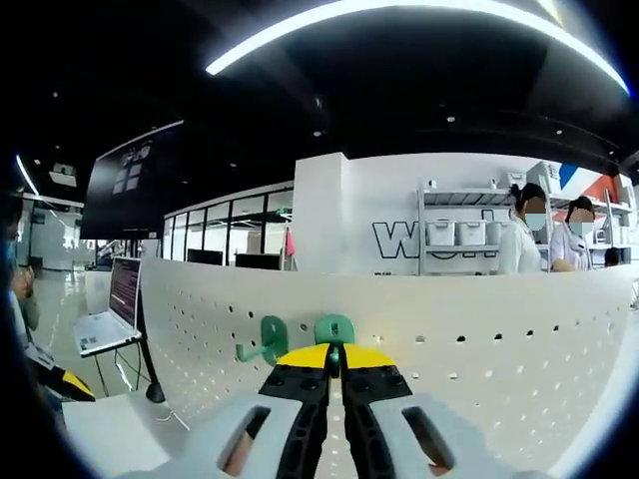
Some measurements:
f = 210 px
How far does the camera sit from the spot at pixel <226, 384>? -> around 17 cm
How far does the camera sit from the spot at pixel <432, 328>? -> around 11 cm
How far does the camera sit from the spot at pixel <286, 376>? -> around 7 cm
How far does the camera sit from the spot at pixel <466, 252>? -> around 209 cm
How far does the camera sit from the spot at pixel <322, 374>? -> around 7 cm
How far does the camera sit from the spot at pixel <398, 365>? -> around 11 cm
